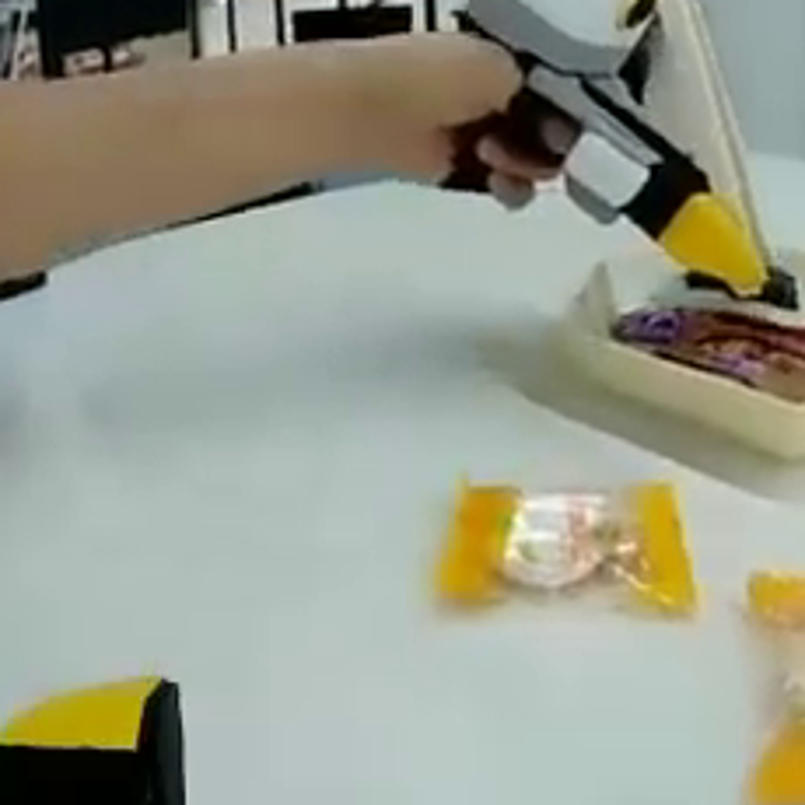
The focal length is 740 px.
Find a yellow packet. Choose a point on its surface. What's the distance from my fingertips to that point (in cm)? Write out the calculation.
Where the fingertips would meet: at (566, 659), depth: about 12.8 cm
Yellow packet: at (519, 544), depth: about 20.6 cm
Ahead = object depth - fingertip depth = 20.6 - 12.8 = 7.8 cm
Right of the fingertips: about -0.7 cm
Down from the fingertips: about -0.2 cm
Straight-line distance = sqrt(ahead^2 + right^2 + down^2) = sqrt(7.8^2 + (-0.7)^2 + (-0.2)^2) = 7.8 cm
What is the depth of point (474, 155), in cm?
33.6
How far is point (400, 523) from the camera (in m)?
0.242
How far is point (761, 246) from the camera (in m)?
0.296
